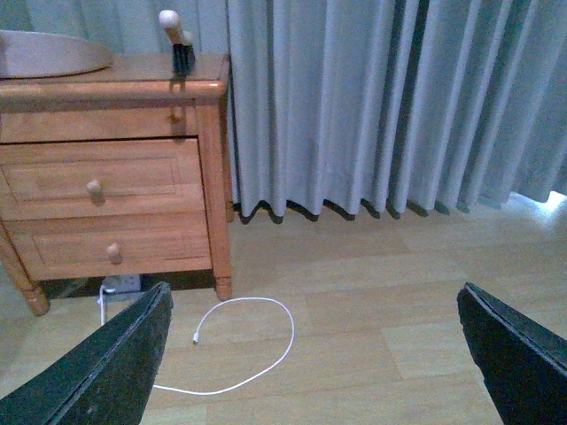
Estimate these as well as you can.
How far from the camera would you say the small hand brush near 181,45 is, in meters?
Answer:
0.659 m
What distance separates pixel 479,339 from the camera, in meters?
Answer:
0.090 m
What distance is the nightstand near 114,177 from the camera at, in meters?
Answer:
0.656 m
